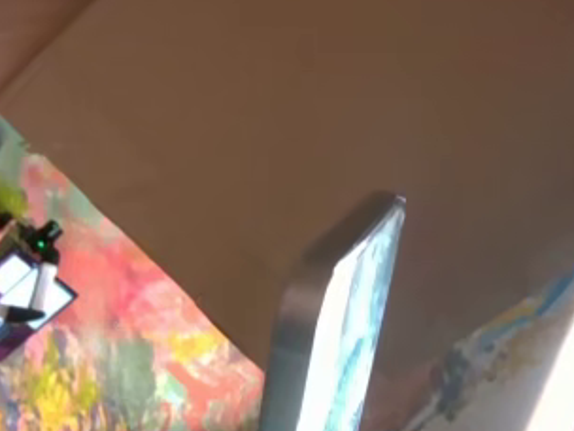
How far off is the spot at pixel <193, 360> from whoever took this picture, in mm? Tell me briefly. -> From the lens, the spot at pixel <193, 360> is about 2669 millimeters away.
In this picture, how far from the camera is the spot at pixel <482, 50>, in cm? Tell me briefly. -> The distance from the camera to the spot at pixel <482, 50> is 82.6 centimeters.
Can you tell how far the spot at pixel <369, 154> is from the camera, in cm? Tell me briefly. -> The distance from the camera to the spot at pixel <369, 154> is 89.3 centimeters.
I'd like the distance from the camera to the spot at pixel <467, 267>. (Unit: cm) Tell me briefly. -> The spot at pixel <467, 267> is at a depth of 97.3 centimeters.
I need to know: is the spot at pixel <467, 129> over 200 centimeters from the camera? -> nope
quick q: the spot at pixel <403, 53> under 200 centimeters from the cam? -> yep
